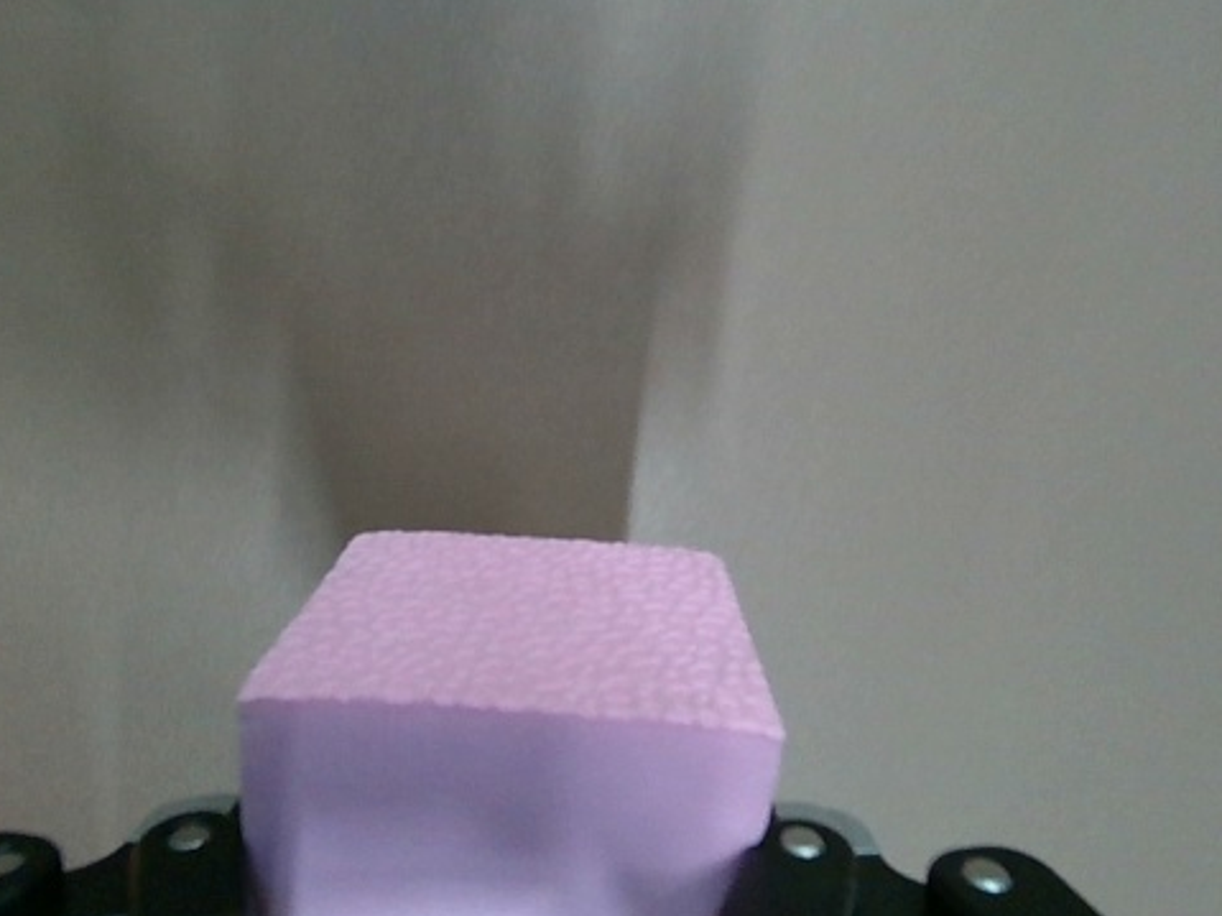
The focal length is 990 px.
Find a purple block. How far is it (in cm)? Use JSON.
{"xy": [511, 741], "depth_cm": 10.6}
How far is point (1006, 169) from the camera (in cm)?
20.6
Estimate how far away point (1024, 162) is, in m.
0.21
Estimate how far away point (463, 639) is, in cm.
12.3
